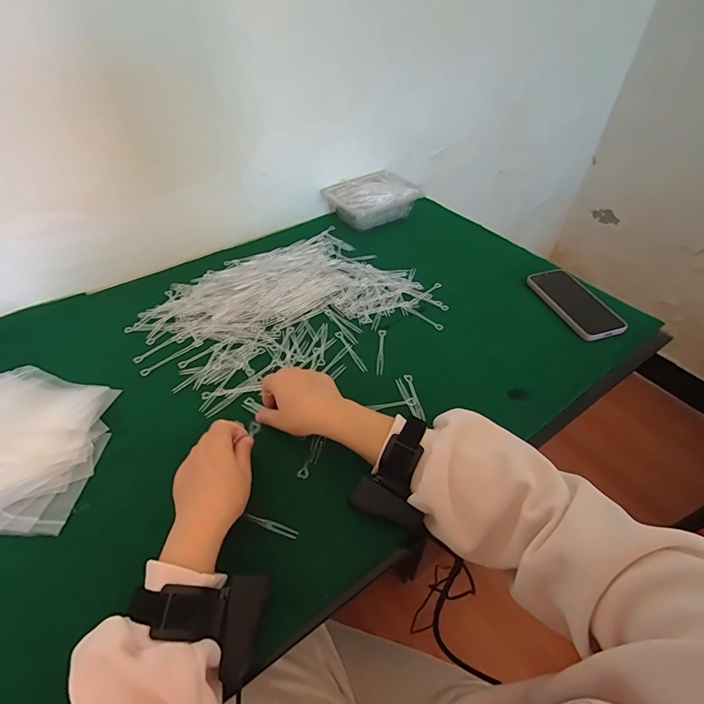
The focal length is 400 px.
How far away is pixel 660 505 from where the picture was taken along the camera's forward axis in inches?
47.11

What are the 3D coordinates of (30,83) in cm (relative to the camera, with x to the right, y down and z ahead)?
(-40.1, -33.5, 50.4)

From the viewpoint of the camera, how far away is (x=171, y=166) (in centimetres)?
61.5

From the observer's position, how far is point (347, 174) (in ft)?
2.75

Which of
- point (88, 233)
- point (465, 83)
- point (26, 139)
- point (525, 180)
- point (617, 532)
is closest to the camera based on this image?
point (617, 532)

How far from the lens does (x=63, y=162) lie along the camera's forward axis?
55.0cm

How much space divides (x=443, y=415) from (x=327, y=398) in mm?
126

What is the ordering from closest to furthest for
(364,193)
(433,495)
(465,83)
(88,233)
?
(433,495), (88,233), (364,193), (465,83)

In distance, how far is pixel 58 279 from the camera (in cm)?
61.3

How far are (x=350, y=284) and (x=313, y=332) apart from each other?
0.12 meters

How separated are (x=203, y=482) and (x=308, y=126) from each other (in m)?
0.66

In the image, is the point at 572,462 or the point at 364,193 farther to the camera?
the point at 572,462

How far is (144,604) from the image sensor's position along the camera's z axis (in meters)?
0.31

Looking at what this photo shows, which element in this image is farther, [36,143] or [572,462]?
[572,462]

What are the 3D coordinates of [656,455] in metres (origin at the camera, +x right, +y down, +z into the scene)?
(0.879, 0.298, 1.166)

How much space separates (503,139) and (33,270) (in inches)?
43.49

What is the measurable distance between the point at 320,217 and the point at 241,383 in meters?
0.45

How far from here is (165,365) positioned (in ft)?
1.83

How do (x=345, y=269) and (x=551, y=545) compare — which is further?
(x=345, y=269)

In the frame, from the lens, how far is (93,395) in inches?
20.13

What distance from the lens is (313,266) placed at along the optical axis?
0.69 meters

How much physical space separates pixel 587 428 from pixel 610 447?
0.08m

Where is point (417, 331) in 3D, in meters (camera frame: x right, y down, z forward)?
(0.099, -0.031, 0.610)
